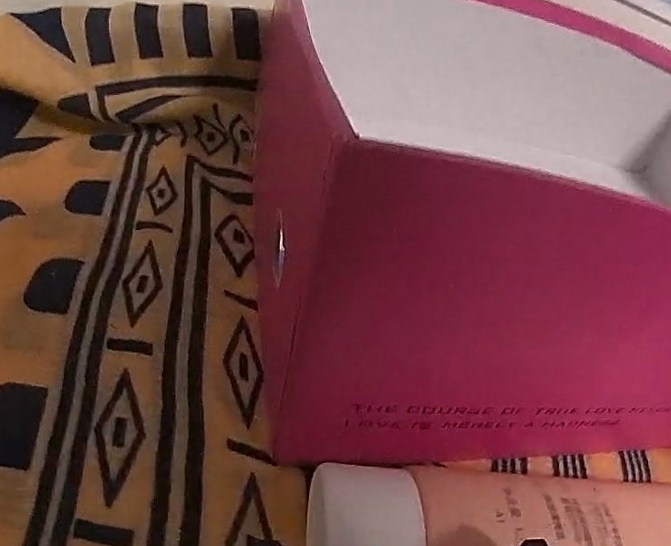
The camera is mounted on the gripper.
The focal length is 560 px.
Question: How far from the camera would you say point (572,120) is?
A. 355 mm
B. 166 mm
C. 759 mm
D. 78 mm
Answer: A.

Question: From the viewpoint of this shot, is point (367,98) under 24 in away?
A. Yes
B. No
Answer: A.

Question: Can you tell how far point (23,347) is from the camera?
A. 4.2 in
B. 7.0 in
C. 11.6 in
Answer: B.

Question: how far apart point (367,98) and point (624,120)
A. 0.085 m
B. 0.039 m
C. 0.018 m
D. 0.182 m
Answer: D.

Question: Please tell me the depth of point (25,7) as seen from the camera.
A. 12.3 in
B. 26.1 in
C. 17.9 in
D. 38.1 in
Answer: A.

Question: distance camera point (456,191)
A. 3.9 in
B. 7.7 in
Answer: A.

